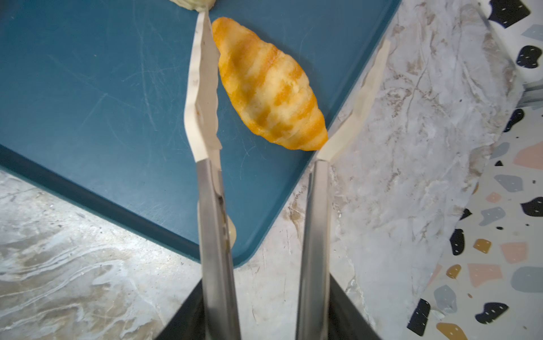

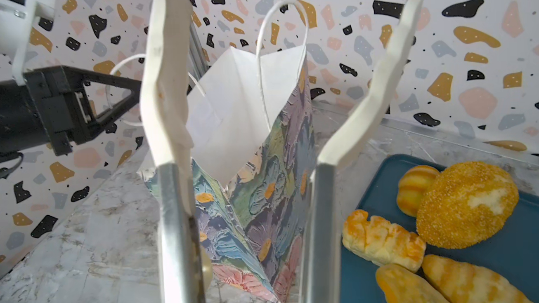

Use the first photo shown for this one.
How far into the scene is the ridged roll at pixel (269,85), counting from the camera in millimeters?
153 mm
